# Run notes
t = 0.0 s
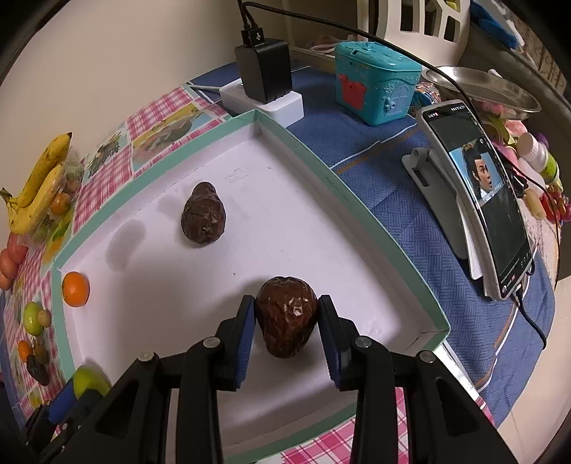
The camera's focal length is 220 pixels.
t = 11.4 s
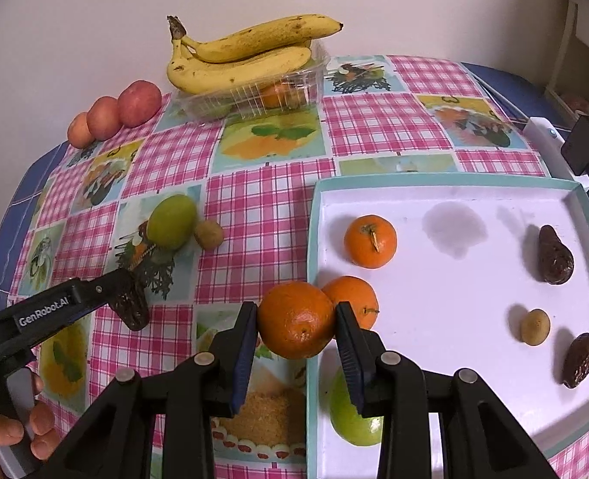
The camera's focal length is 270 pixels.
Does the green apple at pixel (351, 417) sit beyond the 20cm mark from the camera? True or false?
false
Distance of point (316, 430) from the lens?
11.8cm or so.
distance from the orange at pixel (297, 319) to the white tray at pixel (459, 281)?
Best guess: 12.9cm.
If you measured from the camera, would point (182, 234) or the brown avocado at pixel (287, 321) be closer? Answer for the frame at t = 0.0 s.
The brown avocado at pixel (287, 321).
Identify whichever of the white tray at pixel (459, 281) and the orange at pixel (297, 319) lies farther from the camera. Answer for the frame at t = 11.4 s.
The more distant is the white tray.
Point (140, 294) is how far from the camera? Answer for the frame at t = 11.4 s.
About 18.6cm.
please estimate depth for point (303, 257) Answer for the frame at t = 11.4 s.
It's roughly 19.5cm from the lens.
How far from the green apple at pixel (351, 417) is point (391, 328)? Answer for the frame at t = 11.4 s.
It's about 6.6cm.
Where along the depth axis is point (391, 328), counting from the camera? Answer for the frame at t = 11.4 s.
Maybe 15.7cm.
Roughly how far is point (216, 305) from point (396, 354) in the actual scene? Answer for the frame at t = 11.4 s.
About 14.3cm, straight-line.
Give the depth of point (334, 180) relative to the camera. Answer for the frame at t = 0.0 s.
It's about 13.4cm away.
